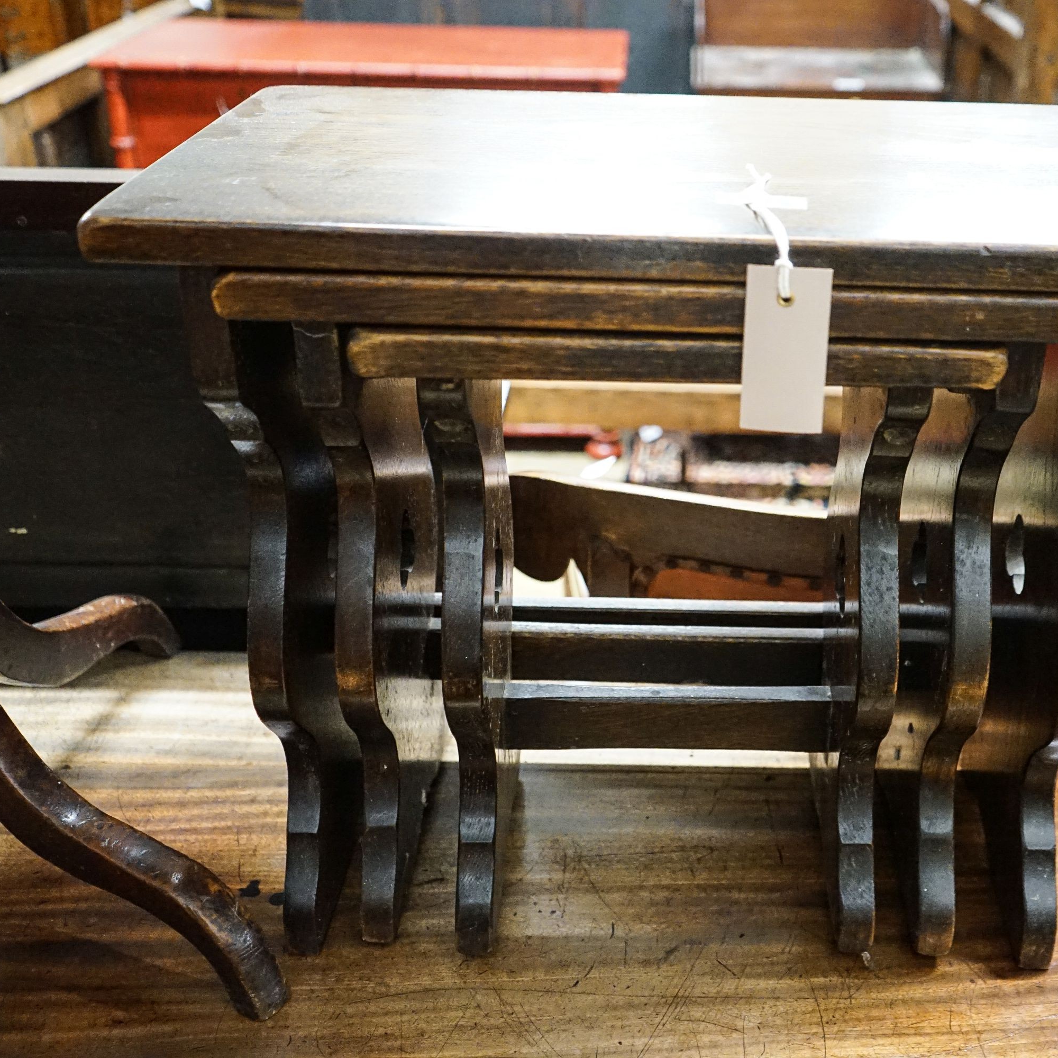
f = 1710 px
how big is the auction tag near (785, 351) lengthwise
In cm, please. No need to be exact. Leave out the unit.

7

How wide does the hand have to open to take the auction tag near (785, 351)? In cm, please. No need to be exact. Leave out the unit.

4

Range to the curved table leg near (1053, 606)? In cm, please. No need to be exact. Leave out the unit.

89

